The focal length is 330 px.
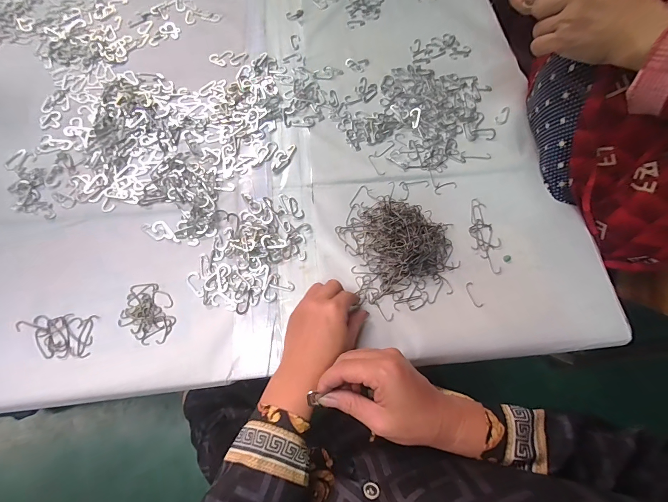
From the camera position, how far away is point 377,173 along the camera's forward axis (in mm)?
492

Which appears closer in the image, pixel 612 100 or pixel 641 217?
pixel 612 100

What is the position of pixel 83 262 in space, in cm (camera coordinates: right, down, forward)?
(-33.1, 1.5, 42.9)

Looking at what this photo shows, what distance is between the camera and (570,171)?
44.1cm

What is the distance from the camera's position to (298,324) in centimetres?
34.9

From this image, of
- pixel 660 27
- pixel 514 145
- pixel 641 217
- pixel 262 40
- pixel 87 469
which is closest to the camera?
pixel 660 27

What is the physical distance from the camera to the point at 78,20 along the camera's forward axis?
1.991 feet

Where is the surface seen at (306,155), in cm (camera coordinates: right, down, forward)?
(-4.2, -14.8, 50.7)

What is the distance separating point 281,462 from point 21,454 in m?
1.35

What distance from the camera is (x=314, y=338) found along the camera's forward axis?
0.33m

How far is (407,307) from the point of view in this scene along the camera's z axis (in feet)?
1.38

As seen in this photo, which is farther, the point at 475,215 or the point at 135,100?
the point at 135,100

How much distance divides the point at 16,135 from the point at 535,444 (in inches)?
30.77

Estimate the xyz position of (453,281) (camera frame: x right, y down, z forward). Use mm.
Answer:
(160, 40, 435)

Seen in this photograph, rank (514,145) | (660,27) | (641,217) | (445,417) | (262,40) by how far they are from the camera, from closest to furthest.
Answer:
(445,417) → (660,27) → (641,217) → (514,145) → (262,40)

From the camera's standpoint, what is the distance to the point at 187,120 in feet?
1.72

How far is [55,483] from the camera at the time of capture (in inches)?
41.00

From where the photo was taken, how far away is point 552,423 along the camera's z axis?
0.929 feet

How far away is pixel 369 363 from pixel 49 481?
54.19 inches

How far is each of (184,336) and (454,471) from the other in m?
0.32

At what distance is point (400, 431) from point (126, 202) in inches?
18.00

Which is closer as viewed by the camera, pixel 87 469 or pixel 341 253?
pixel 341 253

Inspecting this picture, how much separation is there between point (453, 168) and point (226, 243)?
35.6cm
